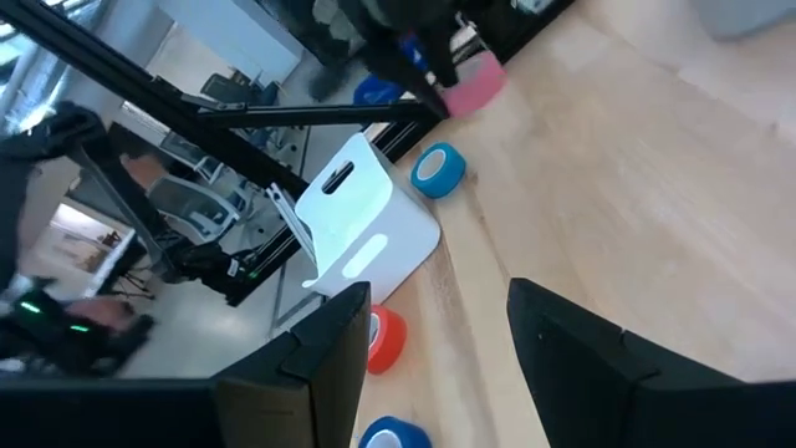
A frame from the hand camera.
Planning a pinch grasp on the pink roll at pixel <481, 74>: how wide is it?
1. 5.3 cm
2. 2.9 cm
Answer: 1
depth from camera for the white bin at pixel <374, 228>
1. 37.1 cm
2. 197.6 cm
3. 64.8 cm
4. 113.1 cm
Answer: 1
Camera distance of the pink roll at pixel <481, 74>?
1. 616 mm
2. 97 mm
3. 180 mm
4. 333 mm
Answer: 4
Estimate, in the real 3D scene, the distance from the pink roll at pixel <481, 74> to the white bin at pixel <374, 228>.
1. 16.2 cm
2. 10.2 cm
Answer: 1
